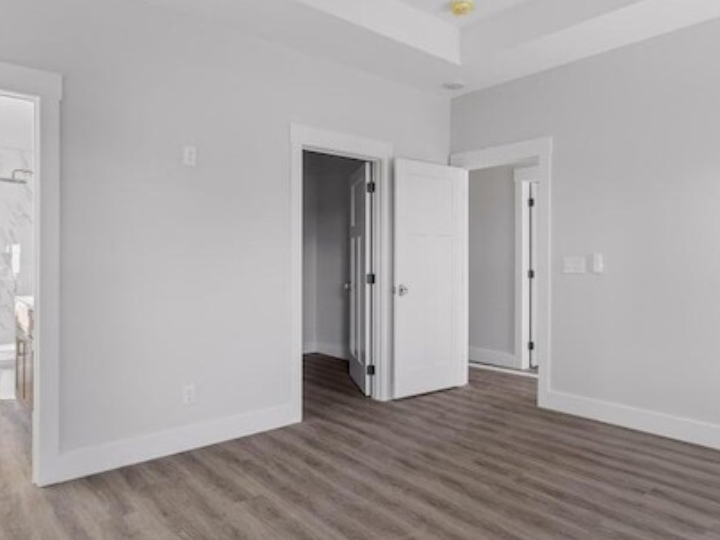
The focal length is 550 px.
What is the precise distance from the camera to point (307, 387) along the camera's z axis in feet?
16.8

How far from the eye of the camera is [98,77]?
3.12 m

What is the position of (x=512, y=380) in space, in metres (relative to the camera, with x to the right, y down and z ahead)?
(1.50, 1.09, 5.37)

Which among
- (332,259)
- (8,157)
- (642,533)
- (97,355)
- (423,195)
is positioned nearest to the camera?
(642,533)

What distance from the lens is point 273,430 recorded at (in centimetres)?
385

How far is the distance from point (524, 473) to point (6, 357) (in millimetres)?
4287

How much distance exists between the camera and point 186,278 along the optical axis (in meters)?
3.47

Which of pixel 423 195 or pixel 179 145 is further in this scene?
pixel 423 195

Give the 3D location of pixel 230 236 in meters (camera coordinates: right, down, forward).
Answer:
(-0.86, -0.23, 3.68)

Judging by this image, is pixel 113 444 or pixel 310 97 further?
pixel 310 97

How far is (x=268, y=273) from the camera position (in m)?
3.88

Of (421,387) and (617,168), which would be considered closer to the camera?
(617,168)

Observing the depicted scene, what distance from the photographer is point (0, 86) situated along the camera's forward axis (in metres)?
2.78

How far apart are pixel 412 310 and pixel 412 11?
2341mm

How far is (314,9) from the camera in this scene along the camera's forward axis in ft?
11.0

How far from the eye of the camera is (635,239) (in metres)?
3.83

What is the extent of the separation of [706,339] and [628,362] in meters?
0.55

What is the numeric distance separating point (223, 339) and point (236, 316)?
0.57 ft

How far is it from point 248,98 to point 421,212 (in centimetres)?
176

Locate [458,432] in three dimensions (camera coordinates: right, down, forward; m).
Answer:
(0.69, 1.12, 3.79)

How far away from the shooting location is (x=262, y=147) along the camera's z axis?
12.6 feet

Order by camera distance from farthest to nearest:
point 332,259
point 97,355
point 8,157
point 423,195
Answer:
point 332,259
point 8,157
point 423,195
point 97,355

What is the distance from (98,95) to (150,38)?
0.50 m
